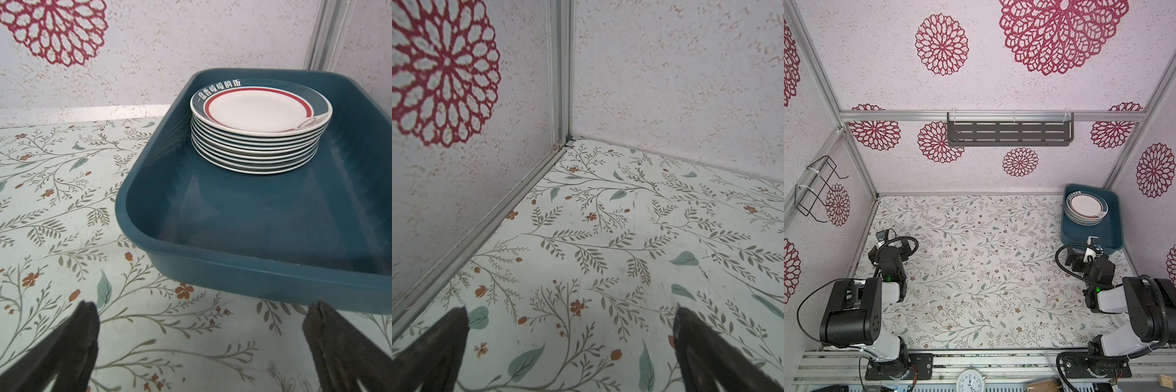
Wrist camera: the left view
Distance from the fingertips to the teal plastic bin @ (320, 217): 19 centimeters.
